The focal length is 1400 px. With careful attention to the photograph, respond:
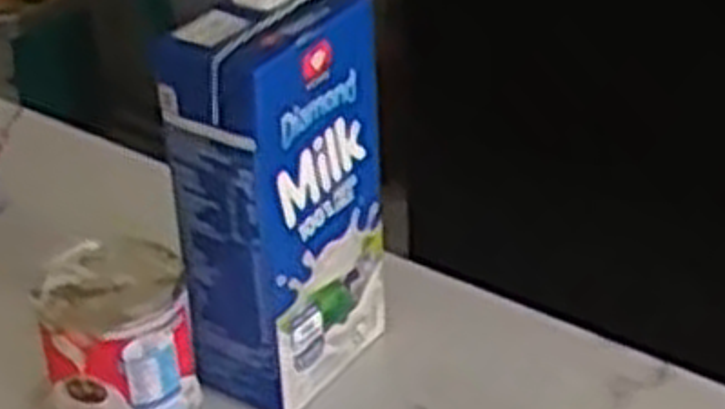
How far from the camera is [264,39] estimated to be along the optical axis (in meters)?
0.595

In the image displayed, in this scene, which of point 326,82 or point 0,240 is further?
point 0,240

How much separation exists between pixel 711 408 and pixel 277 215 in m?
0.233

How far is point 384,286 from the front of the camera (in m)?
0.713

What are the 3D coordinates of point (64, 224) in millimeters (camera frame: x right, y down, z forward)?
(-181, 12, 838)

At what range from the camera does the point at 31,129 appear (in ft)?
2.962

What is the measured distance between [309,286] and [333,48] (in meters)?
0.115

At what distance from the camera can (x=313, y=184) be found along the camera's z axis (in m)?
0.627

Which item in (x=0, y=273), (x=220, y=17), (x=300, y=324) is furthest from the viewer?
(x=0, y=273)

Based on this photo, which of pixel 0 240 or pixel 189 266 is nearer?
pixel 189 266

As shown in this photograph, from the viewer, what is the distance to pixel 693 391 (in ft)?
2.247

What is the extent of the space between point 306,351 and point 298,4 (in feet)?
0.553

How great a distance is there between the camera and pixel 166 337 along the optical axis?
0.628 m

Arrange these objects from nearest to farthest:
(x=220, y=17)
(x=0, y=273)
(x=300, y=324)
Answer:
(x=220, y=17) → (x=300, y=324) → (x=0, y=273)

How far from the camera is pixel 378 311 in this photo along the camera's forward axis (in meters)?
0.714

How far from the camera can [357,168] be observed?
0.653 meters

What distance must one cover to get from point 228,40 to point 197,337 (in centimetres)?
15.7

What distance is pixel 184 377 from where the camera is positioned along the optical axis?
2.144ft

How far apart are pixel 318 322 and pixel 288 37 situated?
14.9cm

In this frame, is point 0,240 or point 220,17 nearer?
point 220,17

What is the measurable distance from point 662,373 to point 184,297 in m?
0.239

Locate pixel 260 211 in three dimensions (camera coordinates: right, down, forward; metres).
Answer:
(-0.044, 0.003, 0.607)

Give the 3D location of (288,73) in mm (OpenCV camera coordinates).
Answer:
(-31, -55, 584)
